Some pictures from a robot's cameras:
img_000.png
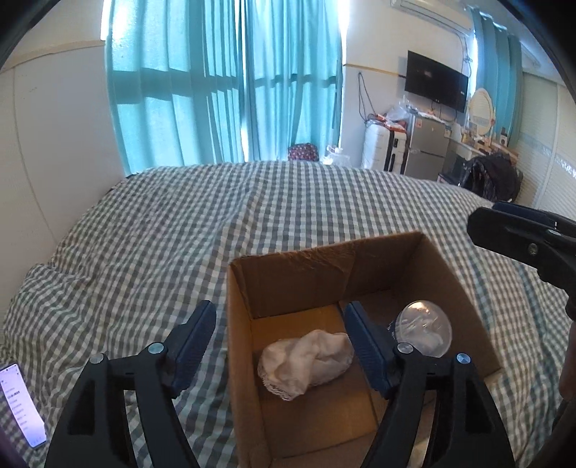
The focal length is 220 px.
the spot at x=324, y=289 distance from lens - 0.24 meters.
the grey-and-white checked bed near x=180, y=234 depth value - 0.37 meters.
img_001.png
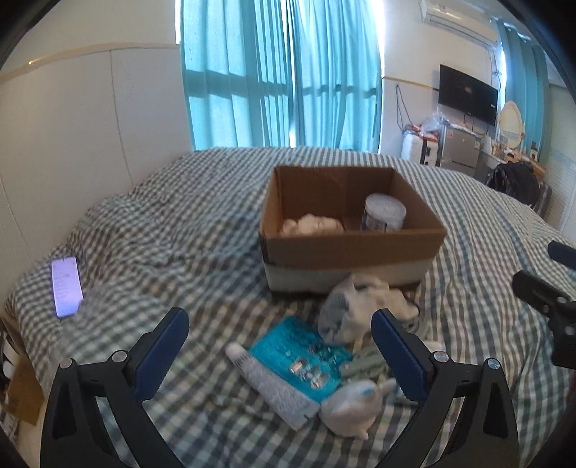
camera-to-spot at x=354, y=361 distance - 0.19 meters.
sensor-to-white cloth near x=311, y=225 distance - 0.33 meters.
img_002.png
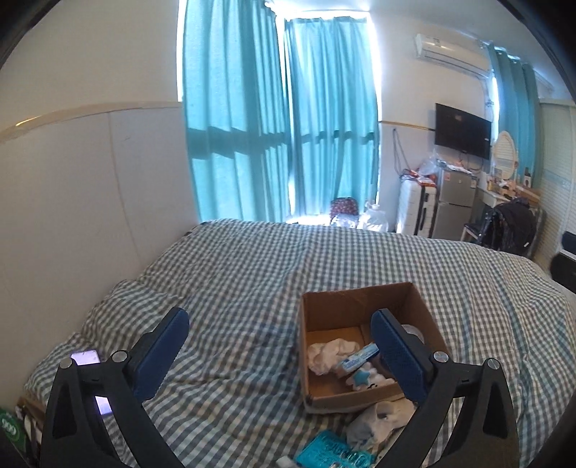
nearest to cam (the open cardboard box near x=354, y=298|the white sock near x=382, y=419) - The white sock.
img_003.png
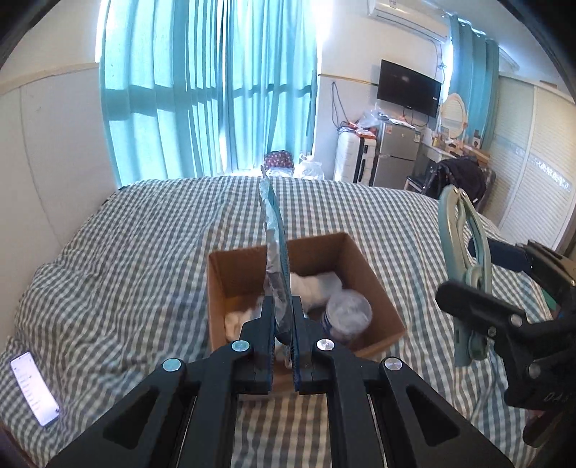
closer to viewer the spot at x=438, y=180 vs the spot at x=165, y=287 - The spot at x=165, y=287.
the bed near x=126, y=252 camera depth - 0.41 meters.
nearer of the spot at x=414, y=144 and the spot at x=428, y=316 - The spot at x=428, y=316.
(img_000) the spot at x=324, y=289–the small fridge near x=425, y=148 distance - 1.85 meters.
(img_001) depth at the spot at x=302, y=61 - 1.64 meters.
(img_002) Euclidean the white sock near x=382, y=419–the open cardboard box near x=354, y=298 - 0.22 meters.
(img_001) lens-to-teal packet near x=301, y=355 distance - 0.21 meters.
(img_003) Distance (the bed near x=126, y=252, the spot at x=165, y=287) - 0.17 meters.
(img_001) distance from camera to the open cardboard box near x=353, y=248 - 0.21 meters.
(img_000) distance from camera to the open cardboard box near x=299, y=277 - 0.22 meters.
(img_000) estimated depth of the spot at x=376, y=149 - 1.51 meters.
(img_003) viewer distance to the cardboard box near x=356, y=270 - 0.32 meters.
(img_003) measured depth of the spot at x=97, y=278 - 0.35 meters.
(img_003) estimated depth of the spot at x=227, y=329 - 0.29 meters.
